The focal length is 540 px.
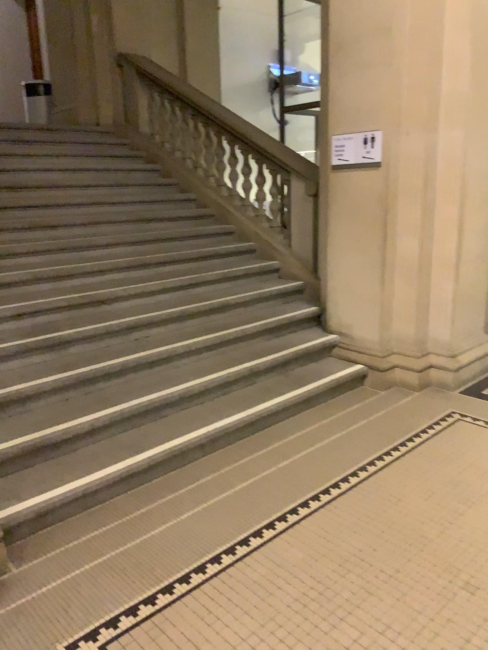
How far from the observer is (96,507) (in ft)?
8.46

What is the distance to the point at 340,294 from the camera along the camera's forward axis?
4.20m

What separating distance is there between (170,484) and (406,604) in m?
1.28

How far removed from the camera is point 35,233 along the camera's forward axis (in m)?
4.30

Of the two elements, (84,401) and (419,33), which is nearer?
(84,401)

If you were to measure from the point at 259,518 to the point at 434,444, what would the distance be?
1.25 meters

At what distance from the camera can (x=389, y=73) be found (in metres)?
3.60

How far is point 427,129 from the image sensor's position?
3.63 meters

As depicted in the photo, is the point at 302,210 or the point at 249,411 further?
the point at 302,210

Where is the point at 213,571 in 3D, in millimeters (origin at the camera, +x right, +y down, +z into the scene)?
(-117, 1006, 2141)

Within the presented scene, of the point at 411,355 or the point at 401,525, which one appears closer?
the point at 401,525

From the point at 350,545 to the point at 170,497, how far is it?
908 mm

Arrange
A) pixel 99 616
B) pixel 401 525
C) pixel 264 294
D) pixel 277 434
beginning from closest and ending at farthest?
pixel 99 616 → pixel 401 525 → pixel 277 434 → pixel 264 294

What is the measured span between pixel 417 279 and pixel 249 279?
4.74 feet

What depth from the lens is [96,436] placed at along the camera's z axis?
2.90m

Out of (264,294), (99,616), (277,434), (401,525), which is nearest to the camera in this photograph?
(99,616)

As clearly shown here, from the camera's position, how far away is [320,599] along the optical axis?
1.99m

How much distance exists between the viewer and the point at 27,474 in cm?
259

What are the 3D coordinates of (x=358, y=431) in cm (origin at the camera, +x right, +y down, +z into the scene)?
(71, 70, 332)

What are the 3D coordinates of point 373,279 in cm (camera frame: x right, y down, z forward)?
(95, -28, 395)

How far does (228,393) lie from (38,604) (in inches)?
67.9

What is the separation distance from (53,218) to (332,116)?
2.43m

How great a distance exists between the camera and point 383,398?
379cm
